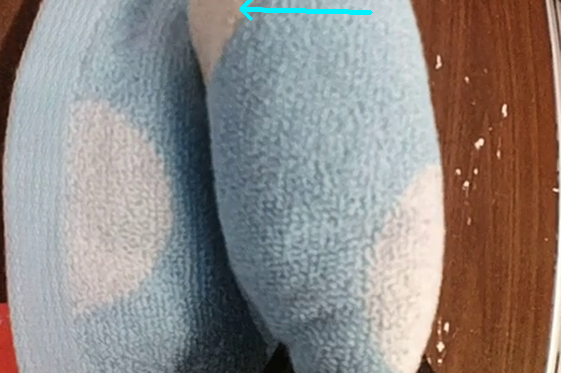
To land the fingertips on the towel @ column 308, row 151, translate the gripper 7 millimeters to the left, 58 millimeters up and 4 millimeters back.
